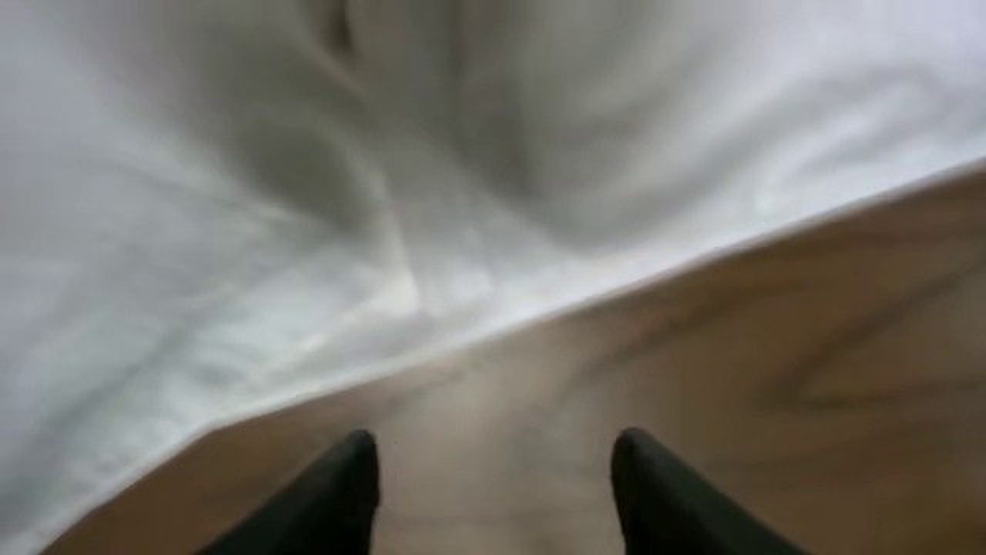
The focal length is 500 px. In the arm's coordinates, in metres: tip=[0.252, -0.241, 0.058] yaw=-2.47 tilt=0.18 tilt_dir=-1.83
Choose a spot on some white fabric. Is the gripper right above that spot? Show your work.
White fabric: pixel (385, 184)
Where the gripper would land: (464, 314)
Error right in the picture ~ -0.021 m
Error up in the picture ~ 0.041 m
Picture right, in the arm's axes = (cos(yaw), sin(yaw)) = (cos(-2.47), sin(-2.47)) = (-0.783, -0.622)
Picture up, in the arm's axes = (-sin(yaw), cos(yaw)) = (0.622, -0.783)
Move = error right * picture right + error up * picture up = -0.021 * (-0.783, -0.622) + 0.041 * (0.622, -0.783) = (0.042, -0.019) m
New position = tip + move = (0.252, -0.241) + (0.042, -0.019) = (0.294, -0.260) m
Length of the move = sqrt(0.042**2 + (-0.019)**2) = 0.046 m
Lined up (within 0.02 m)? 0.046 >= 0.02, so no
